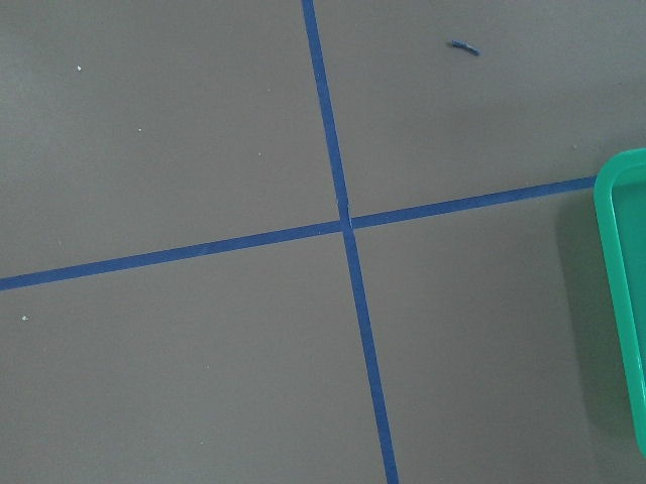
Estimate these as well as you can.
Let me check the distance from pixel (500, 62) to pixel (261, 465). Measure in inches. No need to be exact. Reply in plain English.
Approximately 16 inches.
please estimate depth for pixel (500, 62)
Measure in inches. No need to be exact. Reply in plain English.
Somewhere near 16 inches.
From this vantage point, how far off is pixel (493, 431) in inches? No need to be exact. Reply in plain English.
Depth: 16 inches.
